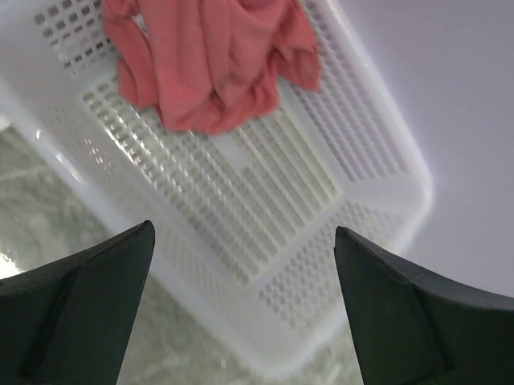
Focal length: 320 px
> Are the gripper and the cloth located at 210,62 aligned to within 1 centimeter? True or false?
False.
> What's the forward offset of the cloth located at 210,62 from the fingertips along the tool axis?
15.4 centimeters.
